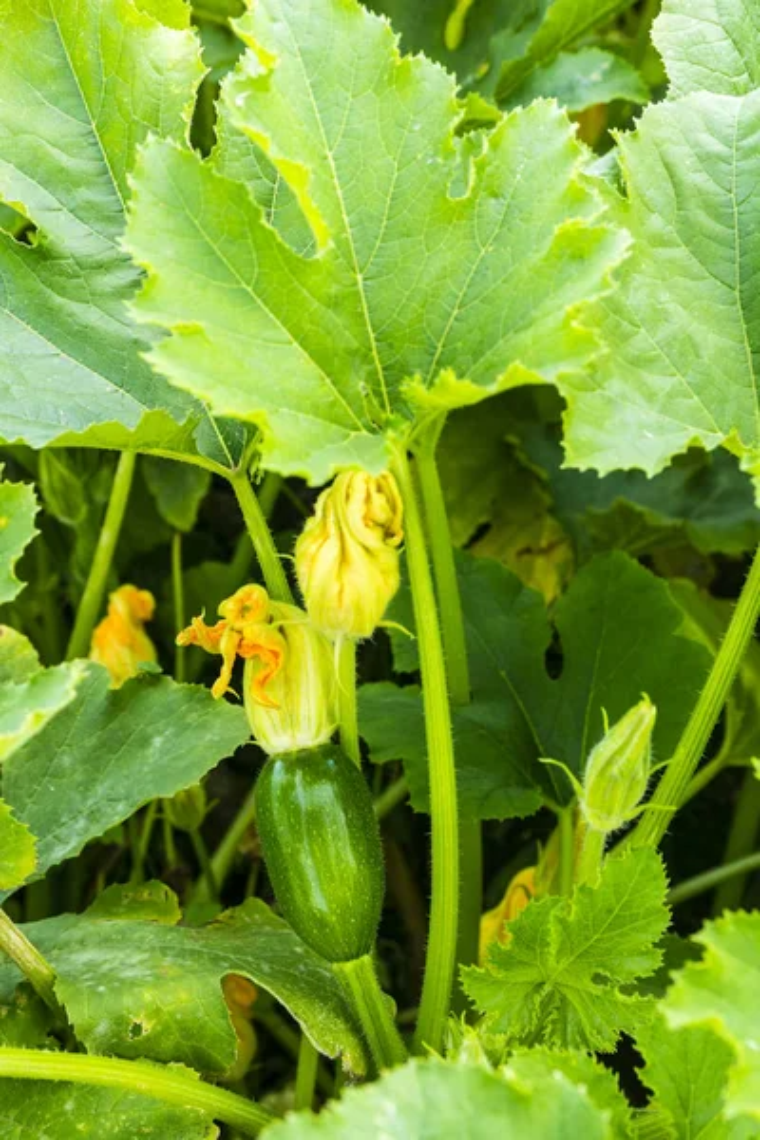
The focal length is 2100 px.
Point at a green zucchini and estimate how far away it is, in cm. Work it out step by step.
Pixel: (322, 850)
Endpoints: (301, 751), (346, 960)
Apparent size = sqrt((346 - 301)**2 + (960 - 751)**2) = 214 px
True size ~ 11.6 cm
Depth = focal length * true size / apparent size = 2100 * 11.6 / 214 = 113.8 cm
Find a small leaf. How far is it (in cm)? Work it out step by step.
Pixel: (578, 960)
Endpoints: (496, 1032), (664, 878)
Apparent size = sqrt((664 - 496)**2 + (1032 - 878)**2) = 228 px
True size ~ 11.8 cm
Depth = focal length * true size / apparent size = 2100 * 11.8 / 228 = 108.7 cm
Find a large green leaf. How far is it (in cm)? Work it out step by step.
Pixel: (534, 702)
Endpoints: (375, 759), (679, 614)
Apparent size = sqrt((679 - 375)**2 + (759 - 614)**2) = 337 px
True size ~ 21.9 cm
Depth = focal length * true size / apparent size = 2100 * 21.9 / 337 = 136.5 cm
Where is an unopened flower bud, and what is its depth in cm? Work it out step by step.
Pixel: (352, 553)
Endpoints: (337, 635), (365, 472)
Apparent size = sqrt((365 - 337)**2 + (635 - 472)**2) = 165 px
True size ~ 8.6 cm
Depth = focal length * true size / apparent size = 2100 * 8.6 / 165 = 109.5 cm
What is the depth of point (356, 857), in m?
1.143
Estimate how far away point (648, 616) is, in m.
1.365
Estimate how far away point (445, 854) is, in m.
1.139
